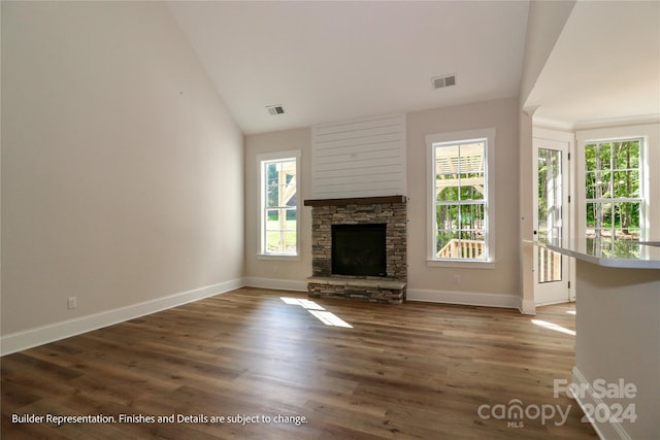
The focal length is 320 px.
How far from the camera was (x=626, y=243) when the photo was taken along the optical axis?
2.00m

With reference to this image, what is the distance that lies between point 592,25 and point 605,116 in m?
2.84

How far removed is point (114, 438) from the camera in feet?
5.71

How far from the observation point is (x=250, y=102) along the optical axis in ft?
17.8

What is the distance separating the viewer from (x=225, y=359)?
2752 mm

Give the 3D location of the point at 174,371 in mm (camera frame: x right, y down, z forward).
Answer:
(-1232, 1204, 2533)

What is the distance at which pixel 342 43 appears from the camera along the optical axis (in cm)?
421

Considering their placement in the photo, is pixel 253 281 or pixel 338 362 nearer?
pixel 338 362

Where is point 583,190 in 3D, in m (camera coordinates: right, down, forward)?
(3.70, -0.44, 4.66)

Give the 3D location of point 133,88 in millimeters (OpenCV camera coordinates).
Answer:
(-2492, -1674, 4047)

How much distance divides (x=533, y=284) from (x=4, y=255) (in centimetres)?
574

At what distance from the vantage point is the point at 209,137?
5.30m

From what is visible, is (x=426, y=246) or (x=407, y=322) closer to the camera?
(x=407, y=322)

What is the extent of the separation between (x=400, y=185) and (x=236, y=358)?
338 cm

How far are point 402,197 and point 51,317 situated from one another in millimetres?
4413

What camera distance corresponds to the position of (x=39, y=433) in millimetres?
1789

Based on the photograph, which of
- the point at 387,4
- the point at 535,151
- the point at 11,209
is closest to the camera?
the point at 11,209

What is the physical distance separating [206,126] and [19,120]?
249 cm

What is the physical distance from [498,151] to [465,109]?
2.55ft

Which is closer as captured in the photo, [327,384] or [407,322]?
[327,384]

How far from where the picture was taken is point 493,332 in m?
3.39

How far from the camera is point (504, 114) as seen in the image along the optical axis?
4438mm

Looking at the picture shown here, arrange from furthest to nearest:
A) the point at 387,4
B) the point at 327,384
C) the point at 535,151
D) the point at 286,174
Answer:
the point at 286,174 > the point at 535,151 > the point at 387,4 > the point at 327,384
